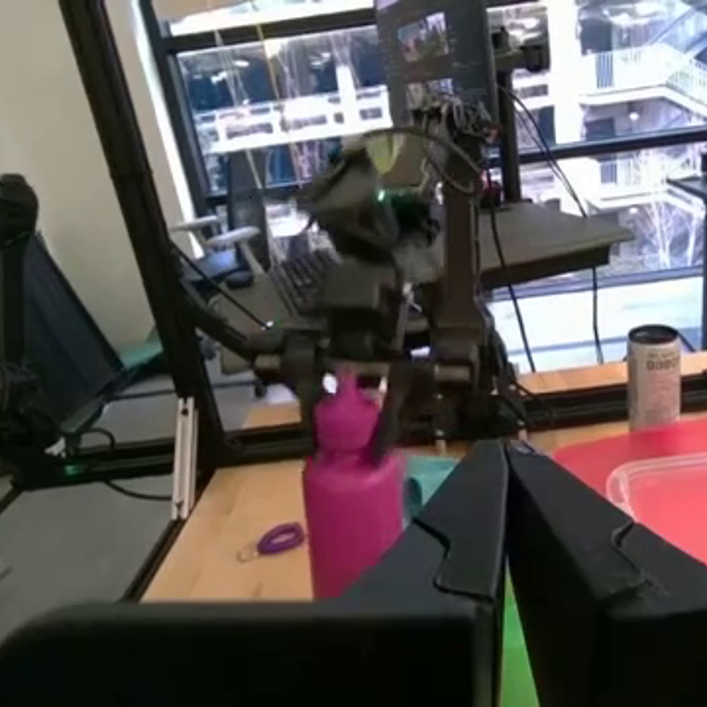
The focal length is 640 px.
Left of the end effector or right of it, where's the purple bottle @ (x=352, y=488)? Left.
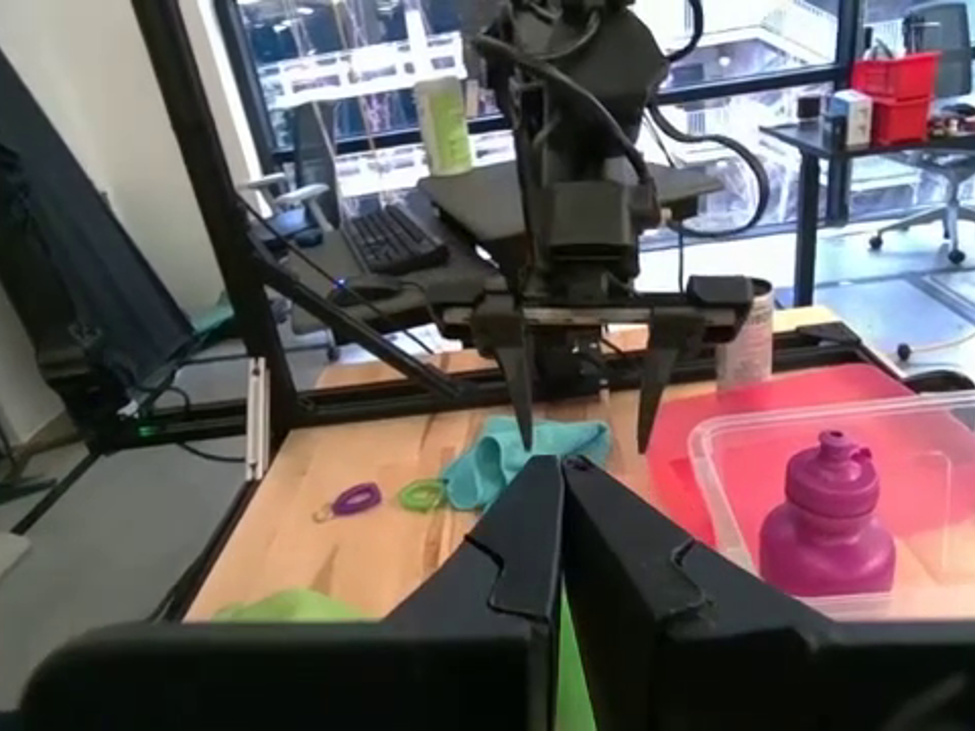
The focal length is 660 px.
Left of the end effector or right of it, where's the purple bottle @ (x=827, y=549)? Right.
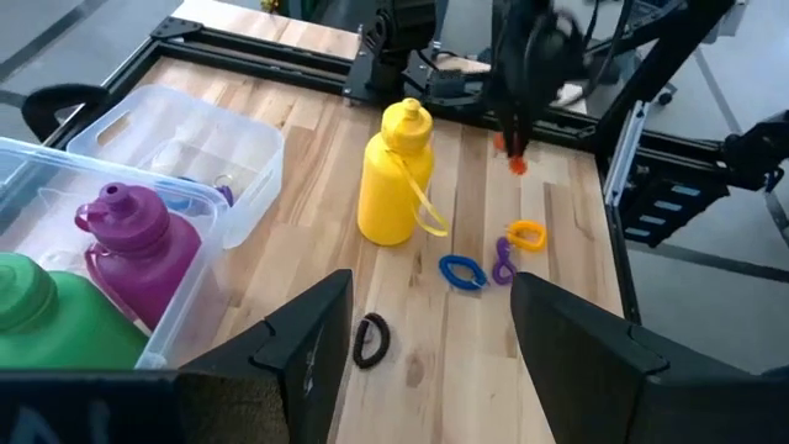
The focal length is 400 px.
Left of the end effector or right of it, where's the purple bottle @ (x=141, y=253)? Left.
